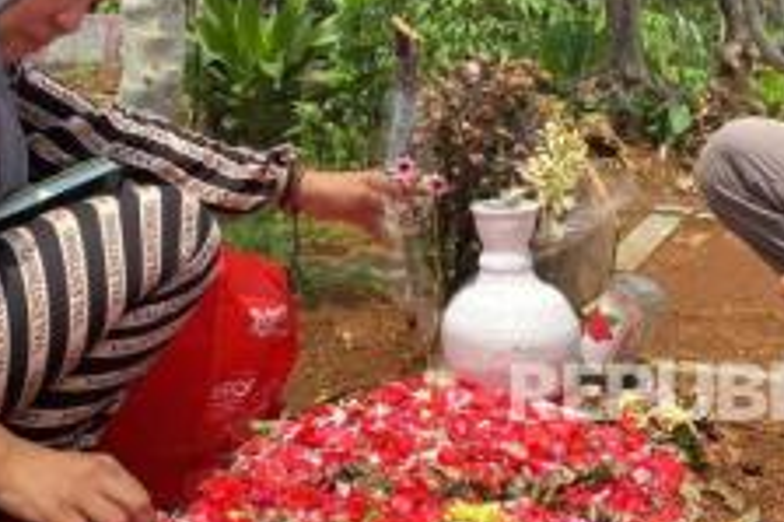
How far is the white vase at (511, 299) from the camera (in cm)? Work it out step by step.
Edge pixels: (519, 201), (519, 395)
Physical size: about 36.4 cm
Apparent size = 395 - 201 = 194 px
Focal length: about 1570 px
Depth = focal length * physical size / apparent size = 1570 * 36.4 / 194 = 294.6 cm
